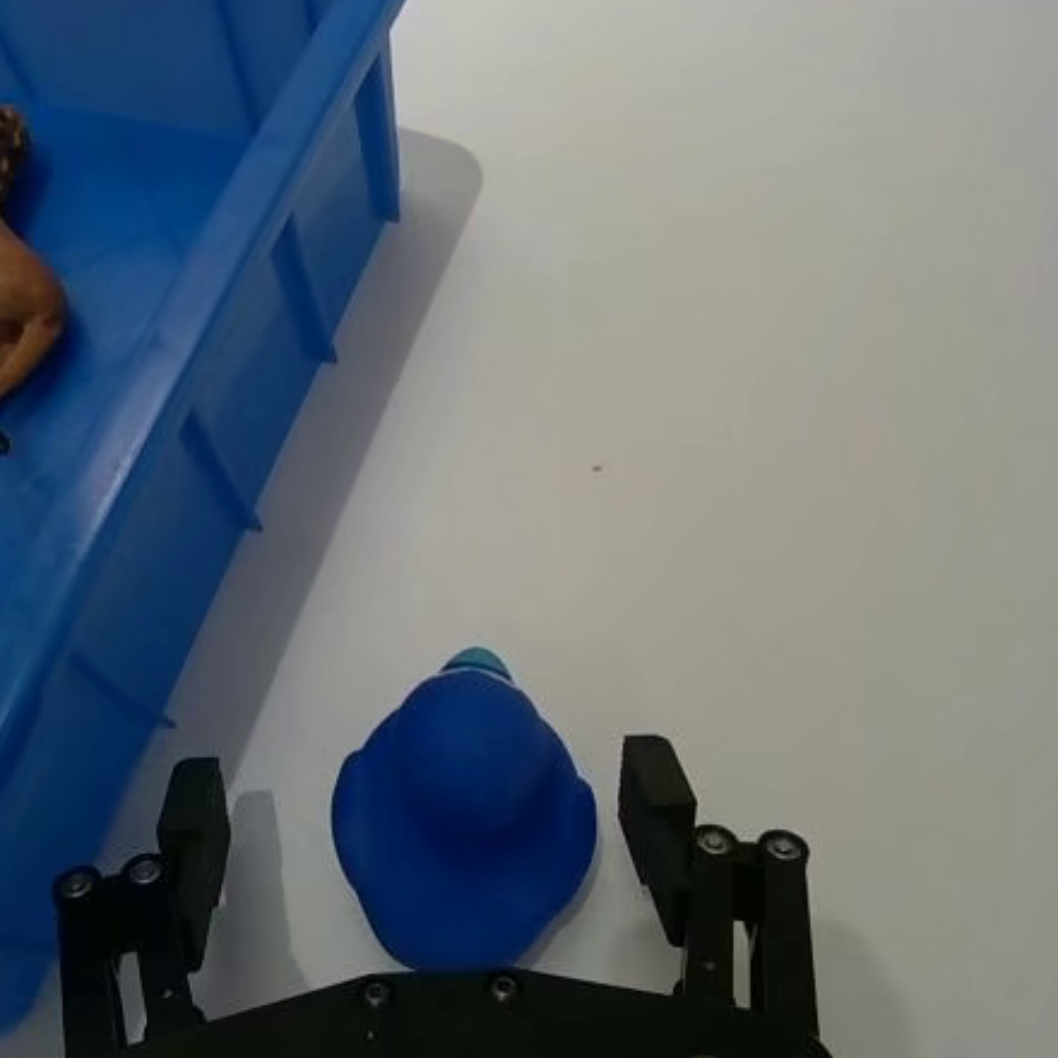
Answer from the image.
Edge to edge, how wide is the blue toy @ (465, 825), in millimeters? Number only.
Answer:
45
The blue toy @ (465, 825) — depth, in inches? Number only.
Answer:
6.0
